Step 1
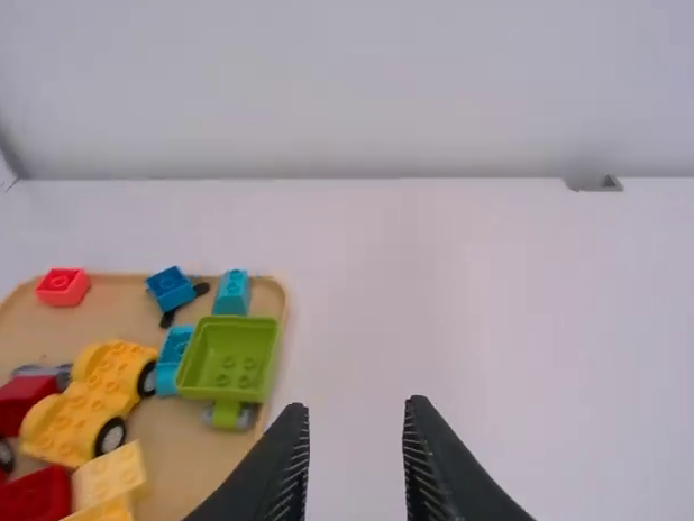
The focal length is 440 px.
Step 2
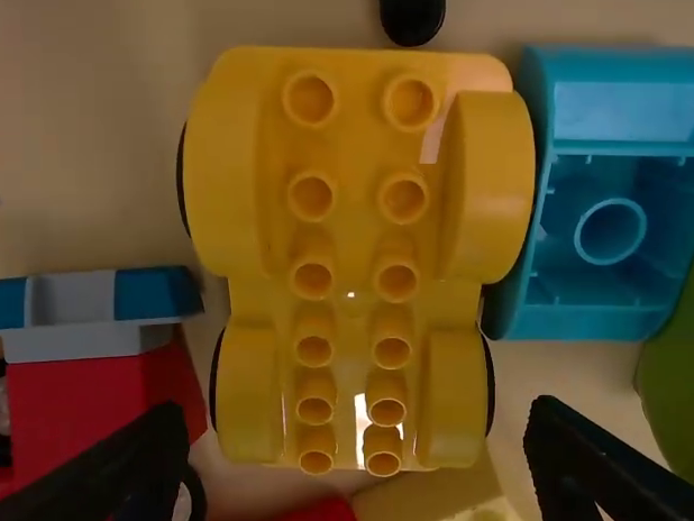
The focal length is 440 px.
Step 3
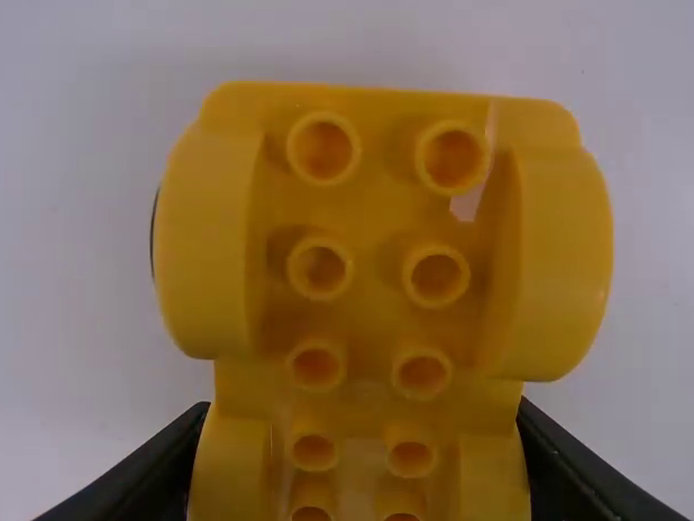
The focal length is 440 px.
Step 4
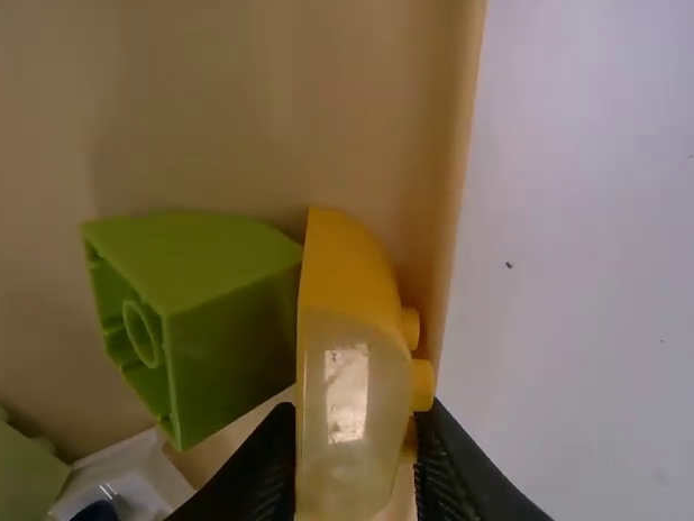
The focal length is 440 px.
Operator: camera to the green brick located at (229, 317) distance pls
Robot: 0.070 m
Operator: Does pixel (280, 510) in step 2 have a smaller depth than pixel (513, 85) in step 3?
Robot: no
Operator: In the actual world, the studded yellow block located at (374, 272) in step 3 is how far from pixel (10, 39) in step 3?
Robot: 0.101 m
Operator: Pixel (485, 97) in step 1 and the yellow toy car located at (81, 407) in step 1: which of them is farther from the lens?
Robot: pixel (485, 97) in step 1
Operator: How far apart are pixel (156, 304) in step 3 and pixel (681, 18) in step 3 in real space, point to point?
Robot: 0.138 m
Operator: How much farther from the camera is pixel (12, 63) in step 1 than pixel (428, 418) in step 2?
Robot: 0.427 m
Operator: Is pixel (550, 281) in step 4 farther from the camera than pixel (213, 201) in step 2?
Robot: yes
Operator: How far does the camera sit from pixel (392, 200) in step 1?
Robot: 0.525 m
